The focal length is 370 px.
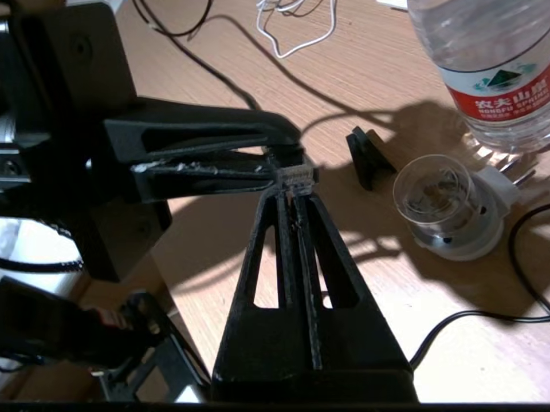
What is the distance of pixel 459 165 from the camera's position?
9.15 inches

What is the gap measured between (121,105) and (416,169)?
17.7 centimetres

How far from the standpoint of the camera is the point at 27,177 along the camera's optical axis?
0.133 meters

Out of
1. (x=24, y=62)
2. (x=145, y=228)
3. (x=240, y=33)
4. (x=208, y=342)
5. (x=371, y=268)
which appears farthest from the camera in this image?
(x=240, y=33)

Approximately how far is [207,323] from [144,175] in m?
0.319

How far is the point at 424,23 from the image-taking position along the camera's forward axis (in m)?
0.192

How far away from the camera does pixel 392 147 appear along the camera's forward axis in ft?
1.153

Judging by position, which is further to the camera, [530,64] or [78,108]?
[530,64]

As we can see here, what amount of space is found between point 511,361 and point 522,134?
14.9 cm

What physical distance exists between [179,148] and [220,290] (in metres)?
0.316

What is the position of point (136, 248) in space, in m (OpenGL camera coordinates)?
(-0.064, -0.020, -0.171)

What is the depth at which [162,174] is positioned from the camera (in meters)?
0.146

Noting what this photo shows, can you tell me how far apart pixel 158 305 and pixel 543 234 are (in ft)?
1.772

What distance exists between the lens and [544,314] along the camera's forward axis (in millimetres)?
246

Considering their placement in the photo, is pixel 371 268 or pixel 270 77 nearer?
pixel 371 268

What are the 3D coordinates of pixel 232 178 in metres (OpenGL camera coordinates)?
(-0.017, 0.011, -0.145)

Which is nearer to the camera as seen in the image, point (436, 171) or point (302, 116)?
point (436, 171)

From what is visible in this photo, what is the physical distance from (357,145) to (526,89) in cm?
15.3

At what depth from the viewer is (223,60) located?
58.7 centimetres

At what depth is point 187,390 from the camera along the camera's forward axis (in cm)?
48.8

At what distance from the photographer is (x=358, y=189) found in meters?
0.359

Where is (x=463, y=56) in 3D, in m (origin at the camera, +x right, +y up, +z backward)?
(0.097, 0.077, -0.196)

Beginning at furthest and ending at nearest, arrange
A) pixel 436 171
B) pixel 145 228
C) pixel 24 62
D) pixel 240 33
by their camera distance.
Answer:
pixel 240 33 > pixel 436 171 > pixel 145 228 > pixel 24 62
